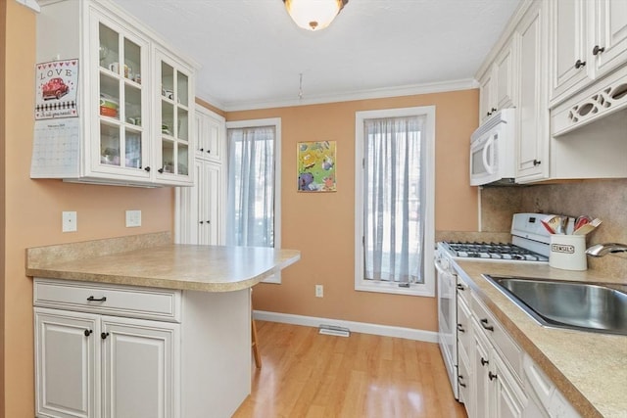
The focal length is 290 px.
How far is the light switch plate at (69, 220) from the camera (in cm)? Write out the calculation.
Opposite edges: (69, 211), (69, 232)
Physical size ≈ 12.6 cm
Size in pixels = 232 − 211 = 21 px
Distance = focal length × physical size ÷ size in pixels = 290 × 12.6 ÷ 21 = 174.0 cm
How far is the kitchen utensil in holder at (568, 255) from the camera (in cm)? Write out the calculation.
Opposite edges: (548, 255), (587, 255)
Physical size ≈ 20.4 cm
Size in pixels = 587 − 548 = 39 px
Distance = focal length × physical size ÷ size in pixels = 290 × 20.4 ÷ 39 = 151.7 cm
